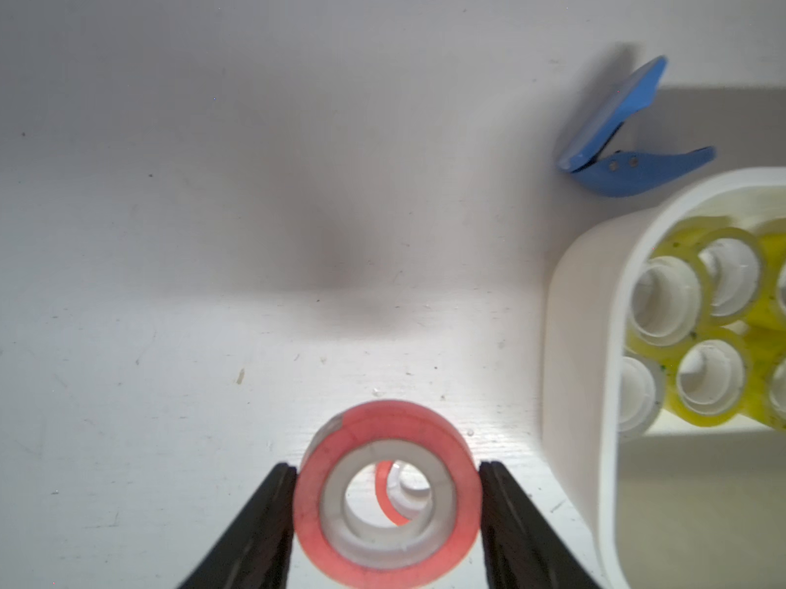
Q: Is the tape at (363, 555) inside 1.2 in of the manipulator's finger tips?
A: Yes
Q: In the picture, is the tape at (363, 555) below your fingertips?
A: Yes
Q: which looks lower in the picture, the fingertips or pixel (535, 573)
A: Pixel (535, 573)
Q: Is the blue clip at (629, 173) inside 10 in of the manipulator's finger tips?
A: Yes
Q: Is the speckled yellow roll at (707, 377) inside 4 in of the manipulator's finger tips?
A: No
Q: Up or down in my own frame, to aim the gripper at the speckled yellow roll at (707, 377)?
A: Down
